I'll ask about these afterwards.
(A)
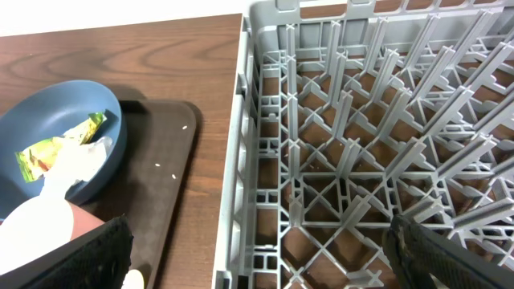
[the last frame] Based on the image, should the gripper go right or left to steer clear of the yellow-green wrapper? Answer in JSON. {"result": "right"}
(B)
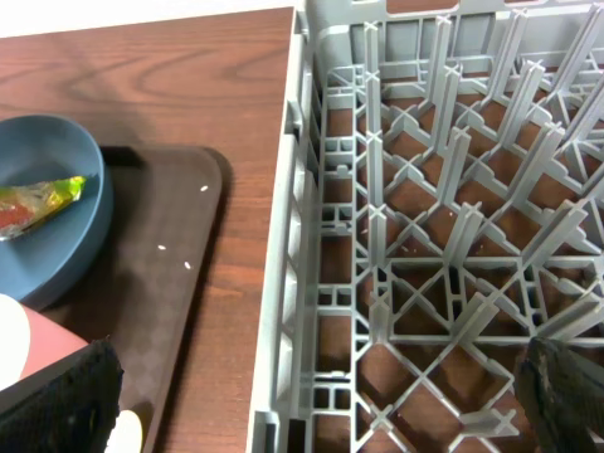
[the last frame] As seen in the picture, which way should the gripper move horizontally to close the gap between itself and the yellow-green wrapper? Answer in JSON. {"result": "left"}
